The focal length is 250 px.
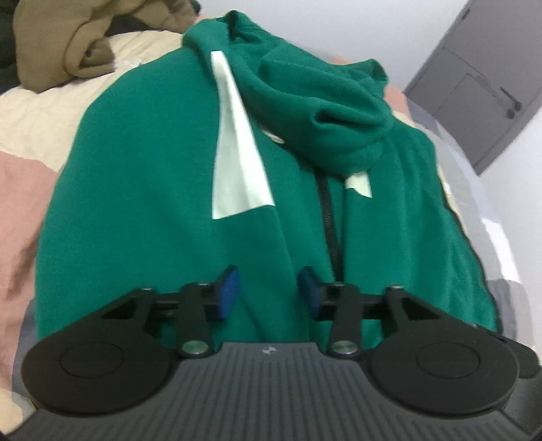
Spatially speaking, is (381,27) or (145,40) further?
(381,27)

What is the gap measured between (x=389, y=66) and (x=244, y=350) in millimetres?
1932

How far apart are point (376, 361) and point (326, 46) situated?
5.644ft

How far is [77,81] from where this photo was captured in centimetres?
20.9

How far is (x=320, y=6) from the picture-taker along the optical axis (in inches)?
42.11

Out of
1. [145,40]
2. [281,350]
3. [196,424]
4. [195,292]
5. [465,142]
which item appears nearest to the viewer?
[196,424]

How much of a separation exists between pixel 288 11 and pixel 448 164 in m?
1.23

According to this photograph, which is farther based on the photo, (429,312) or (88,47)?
(88,47)

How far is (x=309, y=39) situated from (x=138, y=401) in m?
1.71

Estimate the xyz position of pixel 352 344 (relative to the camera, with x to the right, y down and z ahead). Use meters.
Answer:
(0.022, 0.035, 0.063)

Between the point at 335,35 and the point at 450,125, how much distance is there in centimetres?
90.8

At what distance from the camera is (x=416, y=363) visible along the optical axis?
5.0 cm

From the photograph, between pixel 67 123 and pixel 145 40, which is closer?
pixel 67 123

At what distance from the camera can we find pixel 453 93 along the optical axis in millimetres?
1178

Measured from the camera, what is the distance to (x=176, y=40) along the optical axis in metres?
0.36

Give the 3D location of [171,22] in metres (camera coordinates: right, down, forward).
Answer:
(-0.212, -0.409, 0.374)

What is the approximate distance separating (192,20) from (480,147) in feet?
4.77

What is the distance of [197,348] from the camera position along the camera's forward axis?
0.06 m

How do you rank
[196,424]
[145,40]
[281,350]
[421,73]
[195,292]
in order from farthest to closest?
[421,73] → [145,40] → [195,292] → [281,350] → [196,424]

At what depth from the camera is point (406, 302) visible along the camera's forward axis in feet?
0.28

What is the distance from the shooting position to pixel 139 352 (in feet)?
0.18

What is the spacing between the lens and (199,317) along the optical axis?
7.8cm

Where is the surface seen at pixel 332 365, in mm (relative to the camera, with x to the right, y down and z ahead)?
(15, 37, 56)
